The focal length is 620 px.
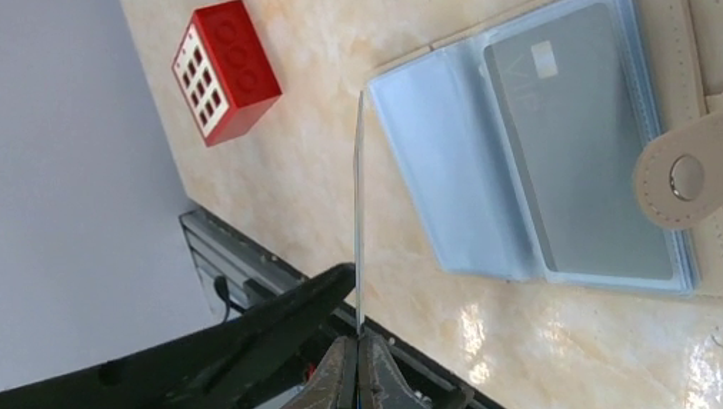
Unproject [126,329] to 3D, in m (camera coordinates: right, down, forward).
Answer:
(-0.296, 0.158, 0.772)

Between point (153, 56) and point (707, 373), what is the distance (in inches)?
22.05

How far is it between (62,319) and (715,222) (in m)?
0.73

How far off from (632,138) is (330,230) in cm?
25.3

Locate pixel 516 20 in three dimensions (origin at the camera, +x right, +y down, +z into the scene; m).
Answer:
(0.051, -0.059, 0.205)

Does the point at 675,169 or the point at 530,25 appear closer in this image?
the point at 675,169

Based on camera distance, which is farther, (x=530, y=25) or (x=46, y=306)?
(x=46, y=306)

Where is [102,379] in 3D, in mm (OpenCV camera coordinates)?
(-72, 48, 169)

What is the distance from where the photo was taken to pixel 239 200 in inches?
21.90

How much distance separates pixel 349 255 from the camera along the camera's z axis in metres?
0.40

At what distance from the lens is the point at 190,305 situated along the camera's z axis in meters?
0.81

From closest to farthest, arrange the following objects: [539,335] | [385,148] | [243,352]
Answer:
[243,352]
[539,335]
[385,148]

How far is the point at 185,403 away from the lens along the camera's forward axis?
18.3cm

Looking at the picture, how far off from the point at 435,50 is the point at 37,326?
646 millimetres

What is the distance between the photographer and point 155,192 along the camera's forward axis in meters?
0.75

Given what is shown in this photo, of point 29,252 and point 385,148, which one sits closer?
point 385,148

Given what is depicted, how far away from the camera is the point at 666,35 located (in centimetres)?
17.0

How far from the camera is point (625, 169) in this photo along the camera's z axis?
0.619 ft

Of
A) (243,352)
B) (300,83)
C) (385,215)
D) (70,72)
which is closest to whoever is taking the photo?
(243,352)

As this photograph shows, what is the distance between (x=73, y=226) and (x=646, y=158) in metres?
0.70

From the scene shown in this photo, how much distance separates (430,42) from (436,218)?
0.253 ft

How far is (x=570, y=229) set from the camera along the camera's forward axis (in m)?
0.22

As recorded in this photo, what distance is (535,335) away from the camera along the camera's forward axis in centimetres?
26.7
